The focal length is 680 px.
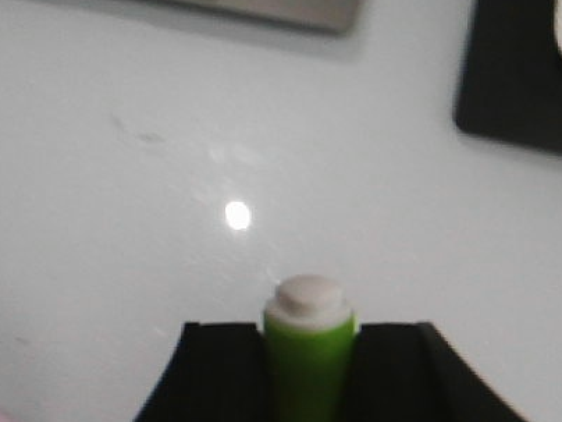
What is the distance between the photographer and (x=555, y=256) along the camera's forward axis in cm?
32.3

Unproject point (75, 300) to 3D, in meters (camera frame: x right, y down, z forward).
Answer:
(-0.095, 0.041, 0.323)

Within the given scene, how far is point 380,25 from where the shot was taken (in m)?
0.401

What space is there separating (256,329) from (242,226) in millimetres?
225

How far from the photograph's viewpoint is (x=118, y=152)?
1.193 ft

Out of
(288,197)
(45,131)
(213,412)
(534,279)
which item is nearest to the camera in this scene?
(213,412)

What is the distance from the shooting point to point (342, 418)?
112 millimetres

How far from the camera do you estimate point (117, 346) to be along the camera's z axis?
12.24 inches

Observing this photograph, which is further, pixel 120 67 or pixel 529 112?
pixel 120 67

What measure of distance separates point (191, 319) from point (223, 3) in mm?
192

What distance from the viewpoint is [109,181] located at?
355 mm

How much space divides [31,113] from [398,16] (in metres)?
0.218

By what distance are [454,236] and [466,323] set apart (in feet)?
0.145

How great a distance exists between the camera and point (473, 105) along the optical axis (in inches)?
14.44

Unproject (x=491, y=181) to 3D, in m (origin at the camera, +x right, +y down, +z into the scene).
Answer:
(0.107, -0.015, 0.345)

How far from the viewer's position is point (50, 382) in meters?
0.304

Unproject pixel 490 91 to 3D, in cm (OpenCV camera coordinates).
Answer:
(11.4, -6.5, 37.1)

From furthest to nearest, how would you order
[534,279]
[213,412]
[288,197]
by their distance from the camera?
[288,197], [534,279], [213,412]

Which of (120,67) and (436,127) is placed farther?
(120,67)

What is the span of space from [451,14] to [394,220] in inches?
5.76

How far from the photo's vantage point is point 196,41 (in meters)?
0.401

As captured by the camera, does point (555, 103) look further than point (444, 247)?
Yes

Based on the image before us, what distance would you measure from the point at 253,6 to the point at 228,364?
1.080 ft
